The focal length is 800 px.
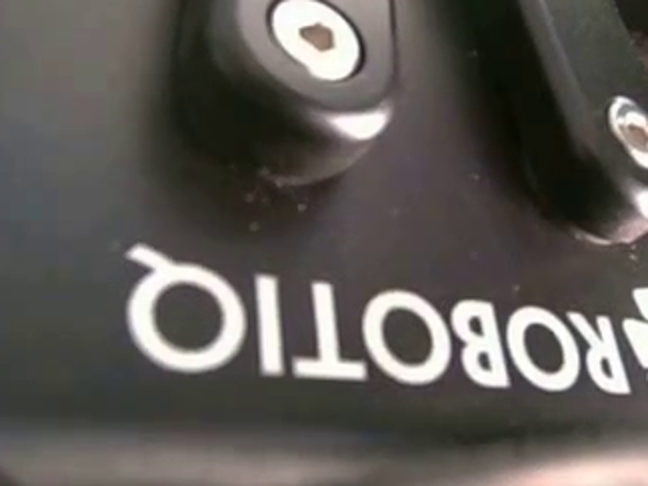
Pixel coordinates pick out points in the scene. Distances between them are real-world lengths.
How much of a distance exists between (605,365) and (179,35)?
0.164 ft

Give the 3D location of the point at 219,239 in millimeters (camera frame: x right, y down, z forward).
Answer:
(-8, 0, 65)

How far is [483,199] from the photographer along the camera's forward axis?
0.08 meters

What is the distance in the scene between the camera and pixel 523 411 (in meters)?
0.07

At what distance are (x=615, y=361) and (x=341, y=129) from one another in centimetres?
3.6

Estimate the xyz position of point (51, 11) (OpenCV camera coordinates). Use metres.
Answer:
(-0.023, -0.020, 0.069)

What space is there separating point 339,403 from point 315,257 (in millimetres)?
12

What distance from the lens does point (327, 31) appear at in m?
0.07

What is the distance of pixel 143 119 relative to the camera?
6.7 centimetres

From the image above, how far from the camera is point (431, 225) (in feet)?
0.24

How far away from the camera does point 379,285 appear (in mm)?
69

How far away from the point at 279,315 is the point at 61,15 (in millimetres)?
32

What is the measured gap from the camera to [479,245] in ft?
0.25

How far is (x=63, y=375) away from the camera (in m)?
0.06

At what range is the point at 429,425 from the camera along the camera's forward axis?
0.213 feet

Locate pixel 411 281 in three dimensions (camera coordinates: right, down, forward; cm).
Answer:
(0.8, 0.3, 7.0)
